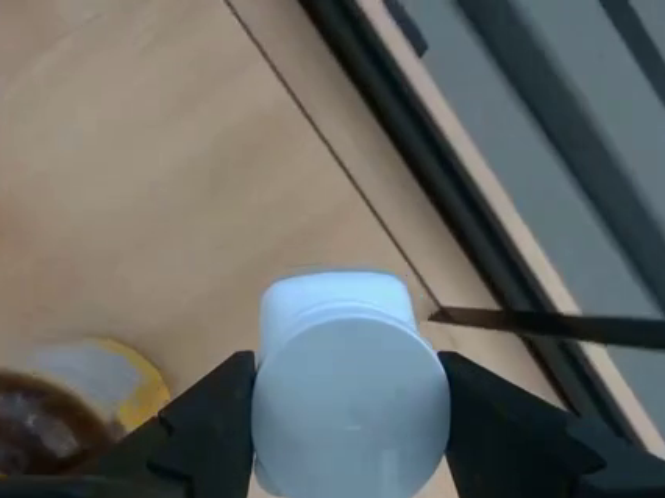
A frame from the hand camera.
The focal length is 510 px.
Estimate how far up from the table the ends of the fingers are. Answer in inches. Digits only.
4.9
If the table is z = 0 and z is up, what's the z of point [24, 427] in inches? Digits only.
4.6
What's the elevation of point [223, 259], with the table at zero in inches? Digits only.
0.0
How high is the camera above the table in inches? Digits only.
9.2
